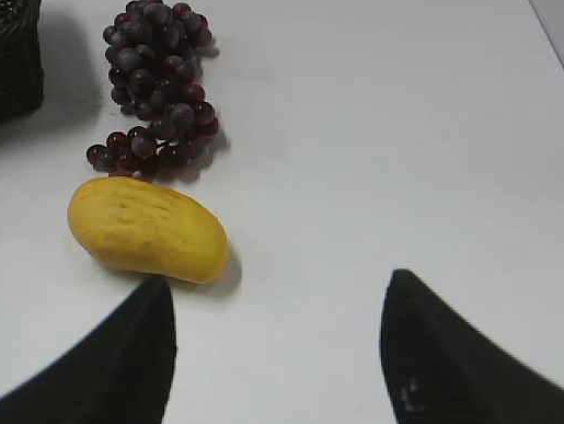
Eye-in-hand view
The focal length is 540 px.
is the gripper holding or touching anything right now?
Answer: no, nothing
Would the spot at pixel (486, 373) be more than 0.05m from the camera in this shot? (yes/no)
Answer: Yes.
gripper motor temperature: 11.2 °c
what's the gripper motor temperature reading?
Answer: the gripper motor temperature reads 11.2 °c.
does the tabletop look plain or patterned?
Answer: plain white
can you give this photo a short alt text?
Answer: dark grapes and a yellow fruit on a table
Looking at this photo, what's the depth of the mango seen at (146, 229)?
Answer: The mango seen at (146, 229) lies at roughly 0.334m from the camera.
